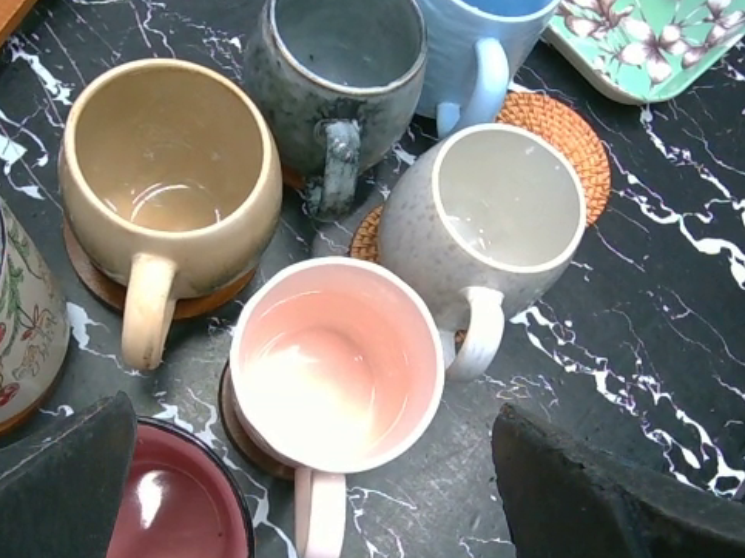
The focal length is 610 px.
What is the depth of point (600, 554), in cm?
9.1
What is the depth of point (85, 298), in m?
0.33
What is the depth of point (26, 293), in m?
0.23
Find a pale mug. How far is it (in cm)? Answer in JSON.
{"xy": [485, 218], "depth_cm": 33.7}
